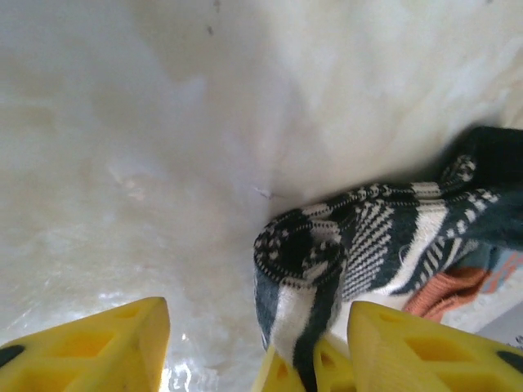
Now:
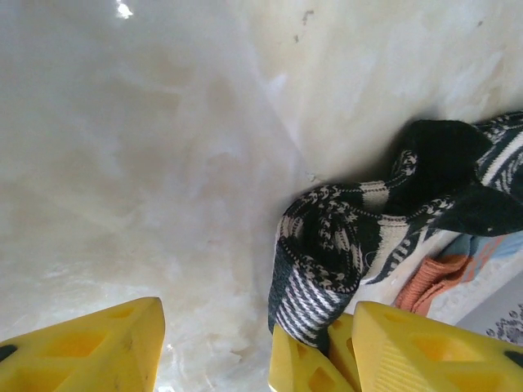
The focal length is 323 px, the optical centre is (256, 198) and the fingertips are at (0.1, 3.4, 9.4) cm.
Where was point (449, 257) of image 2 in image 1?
[464, 270]
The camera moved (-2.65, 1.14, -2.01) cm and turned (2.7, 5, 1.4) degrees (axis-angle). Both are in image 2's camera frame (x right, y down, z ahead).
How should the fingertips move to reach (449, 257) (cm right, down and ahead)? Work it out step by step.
Match in image 1: (464, 270)
Lens distortion: small
Corrected for the turn = (464, 270) rotated by (-2.7, -5, -1.4) degrees = (430, 278)
Parallax in y = 278 - 257 = 21 px
Pixels from centre = 278 - 198 = 80 px
Depth = (focal length * move down - pixels from centre * move ahead) / parallax = (323 * 1.14 - 80 * (-2.01)) / 21 = (368.22 - (-160.8)) / 21 = 529.02 / 21 = 25.2 cm
Right of the camera: about 15.3 cm
Down from the camera: about 4.7 cm
Offset = (right, down, depth) - fingertips = (15.3, 4.7, 25.2) - (0.1, 3.4, 9.4) = (15.2, 1.3, 15.8) cm
Between the fingers? no
